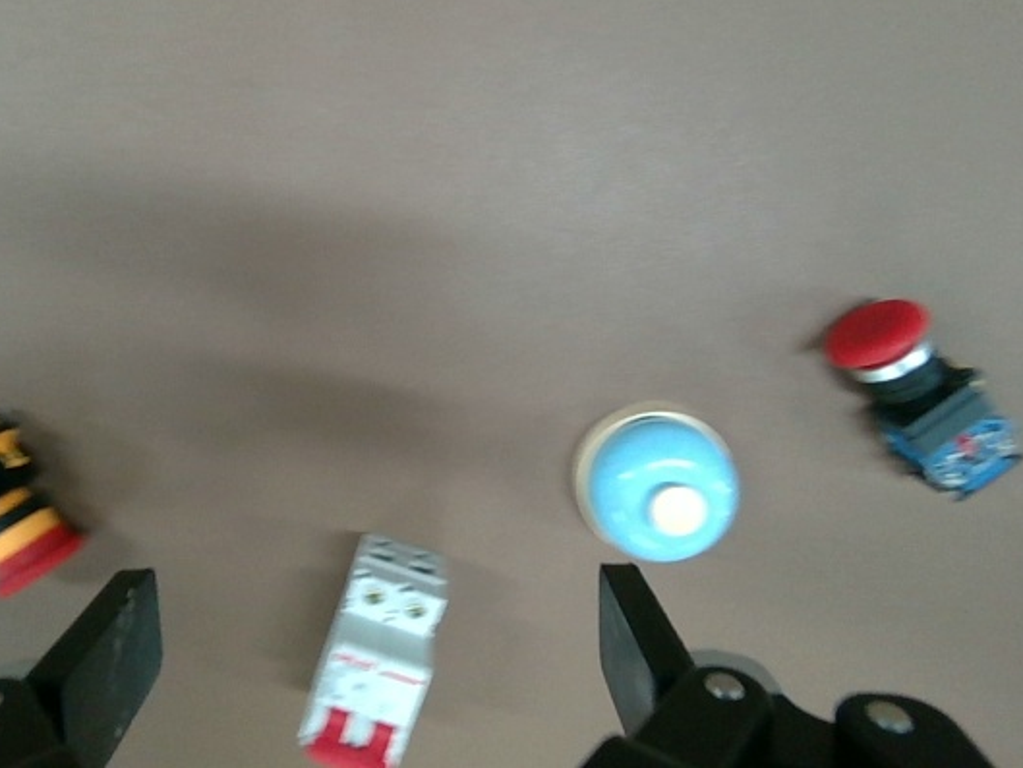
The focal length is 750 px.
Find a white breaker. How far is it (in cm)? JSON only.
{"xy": [374, 676], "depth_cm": 27.2}
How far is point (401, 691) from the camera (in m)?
0.272
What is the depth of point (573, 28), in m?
0.299
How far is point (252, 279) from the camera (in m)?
0.316
